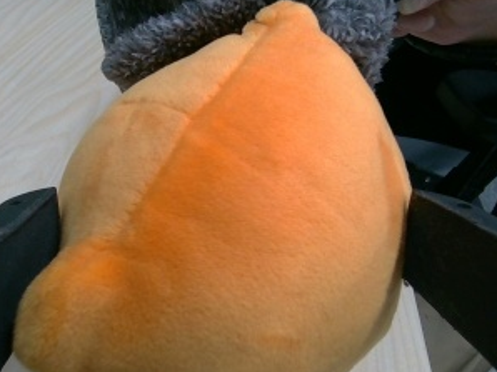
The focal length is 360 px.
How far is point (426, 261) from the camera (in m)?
0.08
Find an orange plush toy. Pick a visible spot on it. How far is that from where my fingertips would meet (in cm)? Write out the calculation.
Where the fingertips would meet: at (230, 185), depth ~ 11.2 cm
Orange plush toy: at (237, 196), depth ~ 6.8 cm
Forward = object depth - fingertip depth = 6.8 - 11.2 = -4.4 cm
Right of the fingertips ~ -0.3 cm
Down from the fingertips ~ 0.1 cm
Distance = sqrt(forward**2 + right**2 + down**2) = sqrt((-4.4)**2 + (-0.3)**2 + 0.1**2) = 4.4 cm
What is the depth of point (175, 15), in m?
0.11
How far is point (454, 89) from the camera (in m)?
0.31
